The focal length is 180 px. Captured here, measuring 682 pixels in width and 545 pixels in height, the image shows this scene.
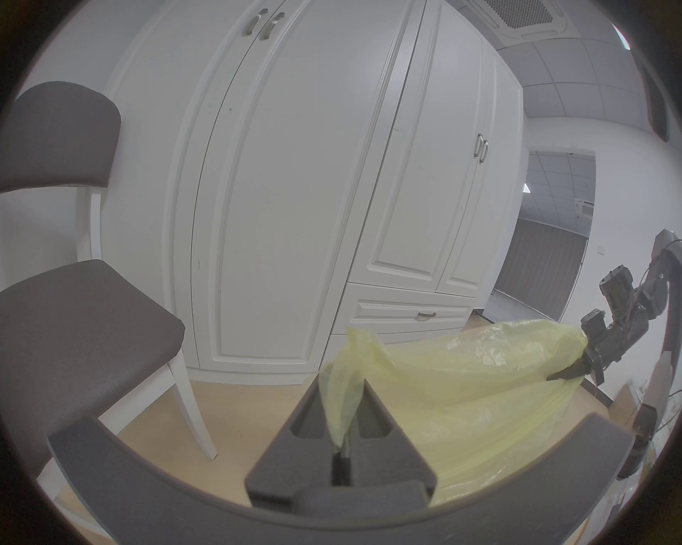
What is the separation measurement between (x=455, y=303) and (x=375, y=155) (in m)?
0.717

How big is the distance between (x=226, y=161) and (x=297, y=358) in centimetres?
58.1

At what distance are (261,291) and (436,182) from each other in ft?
1.984

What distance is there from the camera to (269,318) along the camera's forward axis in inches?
18.74

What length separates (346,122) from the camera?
0.360 m

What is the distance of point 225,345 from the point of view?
458 millimetres

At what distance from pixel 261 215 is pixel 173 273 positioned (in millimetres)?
259

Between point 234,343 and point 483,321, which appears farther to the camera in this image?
point 483,321

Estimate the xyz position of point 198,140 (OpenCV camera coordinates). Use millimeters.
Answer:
(-295, -276, 268)

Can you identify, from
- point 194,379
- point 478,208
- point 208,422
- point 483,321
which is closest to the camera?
point 208,422

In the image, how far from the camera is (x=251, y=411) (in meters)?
0.463

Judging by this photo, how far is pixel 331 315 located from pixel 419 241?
0.362 meters

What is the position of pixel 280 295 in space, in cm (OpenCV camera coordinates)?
(-15.4, 5.6, 46.3)

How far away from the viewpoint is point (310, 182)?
389mm

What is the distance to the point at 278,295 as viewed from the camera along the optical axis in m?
0.462

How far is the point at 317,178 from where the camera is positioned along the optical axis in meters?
0.390

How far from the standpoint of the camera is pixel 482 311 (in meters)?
2.111

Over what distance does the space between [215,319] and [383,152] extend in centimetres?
61.8

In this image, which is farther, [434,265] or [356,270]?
[434,265]

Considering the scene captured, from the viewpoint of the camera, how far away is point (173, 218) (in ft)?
1.006

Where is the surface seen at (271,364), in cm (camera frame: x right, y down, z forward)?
(-22.4, 29.7, 53.8)

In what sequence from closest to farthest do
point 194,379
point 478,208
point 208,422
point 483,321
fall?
1. point 208,422
2. point 194,379
3. point 478,208
4. point 483,321

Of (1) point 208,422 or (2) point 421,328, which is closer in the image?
(1) point 208,422
